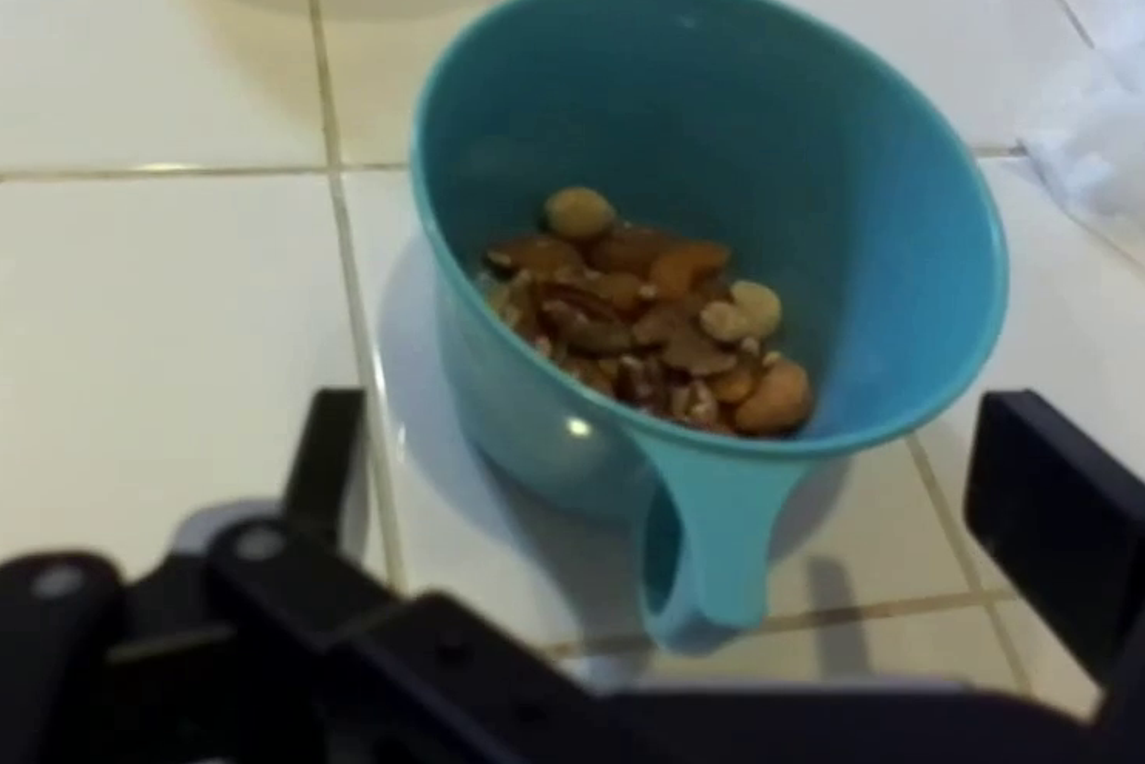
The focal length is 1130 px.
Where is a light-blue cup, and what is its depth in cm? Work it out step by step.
Location: (648, 87)
Edge pixels: (491, 462), (860, 44)
Size in pixels = sqrt((860 - 491)^2 + (462 - 44)^2) = 558 px
Actual size ≈ 10.0 cm
Distance = focal length * actual size / size in pixels = 1130 * 10.0 / 558 = 20.3 cm
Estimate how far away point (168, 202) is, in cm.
23.6
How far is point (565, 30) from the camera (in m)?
0.20
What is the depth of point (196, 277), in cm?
22.7
